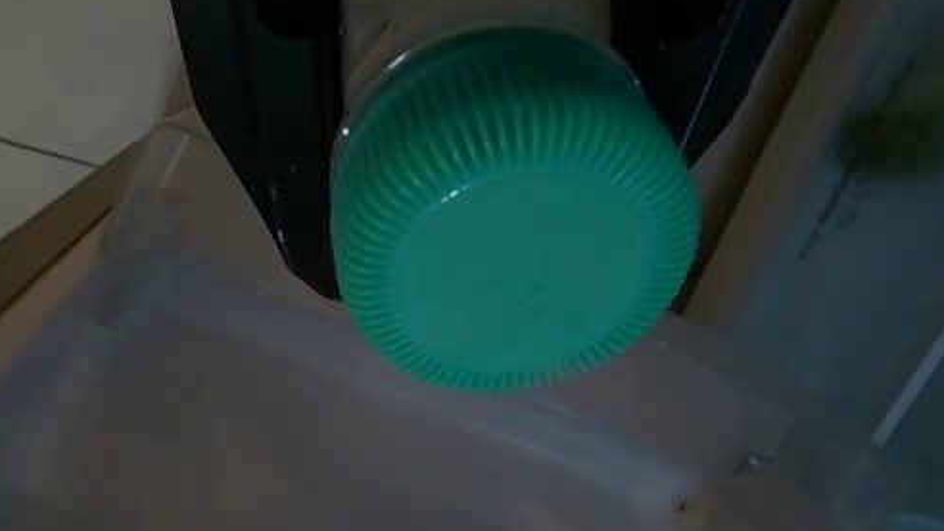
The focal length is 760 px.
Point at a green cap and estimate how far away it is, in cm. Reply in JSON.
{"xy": [519, 211], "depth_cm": 6.4}
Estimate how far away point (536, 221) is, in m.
0.064
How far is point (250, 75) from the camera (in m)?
0.069
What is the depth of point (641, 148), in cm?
6.2
